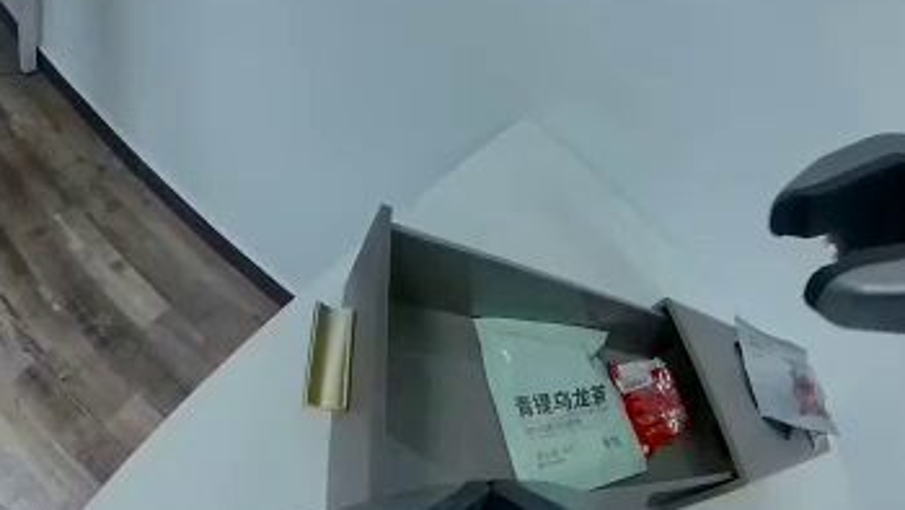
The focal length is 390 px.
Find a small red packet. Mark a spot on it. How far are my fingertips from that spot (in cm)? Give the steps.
Where the fingertips would meet: pixel (514, 474), depth: about 11.0 cm
Small red packet: pixel (655, 407), depth: about 23.2 cm
Ahead = object depth - fingertip depth = 23.2 - 11.0 = 12.2 cm
Right of the fingertips: about 9.8 cm
Down from the fingertips: about 1.9 cm
Total distance = sqrt(ahead^2 + right^2 + down^2) = sqrt(12.2^2 + 9.8^2 + 1.9^2) = 15.8 cm
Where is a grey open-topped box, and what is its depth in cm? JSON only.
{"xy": [420, 420], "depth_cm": 16.1}
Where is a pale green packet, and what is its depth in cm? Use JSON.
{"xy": [564, 418], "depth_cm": 20.0}
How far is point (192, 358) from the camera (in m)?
0.789
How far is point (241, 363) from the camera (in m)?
0.138
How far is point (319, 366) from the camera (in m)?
0.135
